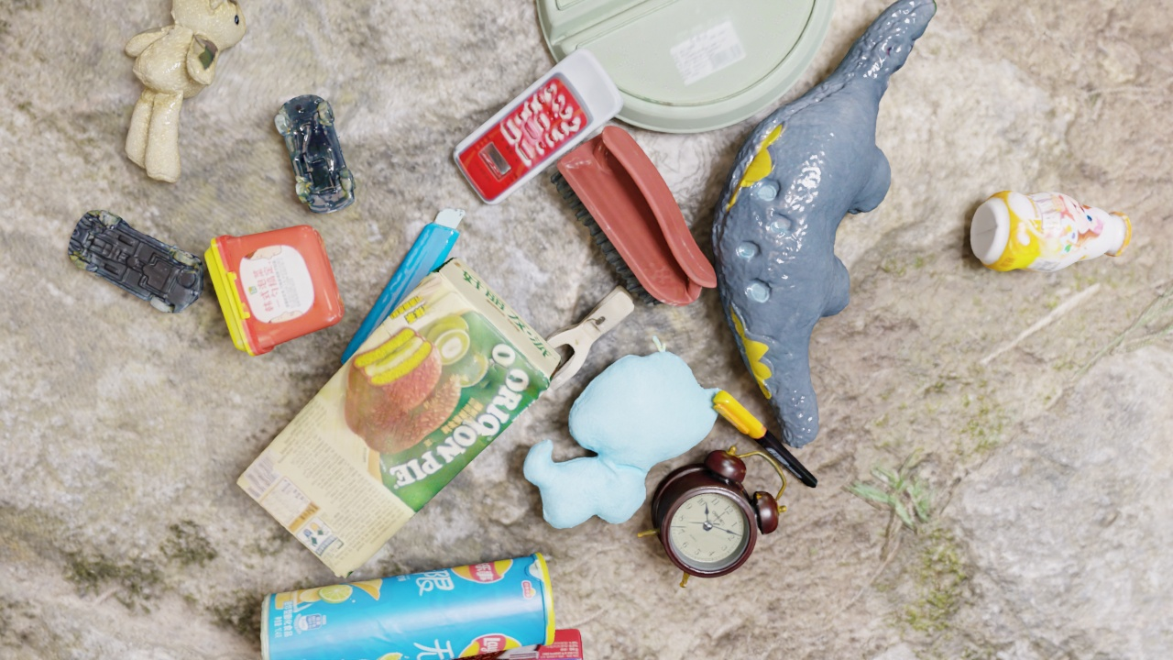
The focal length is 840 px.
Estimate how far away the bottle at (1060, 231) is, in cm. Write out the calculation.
Edges: (969, 230), (1131, 233)
Physical size ~ 12.6 cm
Size in the image = sqrt((1131 - 969)**2 + (233 - 230)**2) = 162 px
Distance = focal length * physical size / size in the image = 840 * 12.6 / 162 = 65.3 cm
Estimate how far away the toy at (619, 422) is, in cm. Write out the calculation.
Edges: (689, 366), (545, 519)
Physical size ~ 16.6 cm
Size in the image = sqrt((689 - 545)**2 + (519 - 366)**2) = 210 px
Distance = focal length * physical size / size in the image = 840 * 16.6 / 210 = 66.4 cm
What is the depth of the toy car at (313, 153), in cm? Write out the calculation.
Edges: (297, 96), (333, 211)
Physical size ~ 9.3 cm
Size in the image = sqrt((333 - 297)**2 + (211 - 96)**2) = 121 px
Distance = focal length * physical size / size in the image = 840 * 9.3 / 121 = 64.6 cm
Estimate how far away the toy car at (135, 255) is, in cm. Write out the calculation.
Edges: (73, 230), (199, 295)
Physical size ~ 11.0 cm
Size in the image = sqrt((199 - 73)**2 + (295 - 230)**2) = 142 px
Distance = focal length * physical size / size in the image = 840 * 11.0 / 142 = 65.1 cm
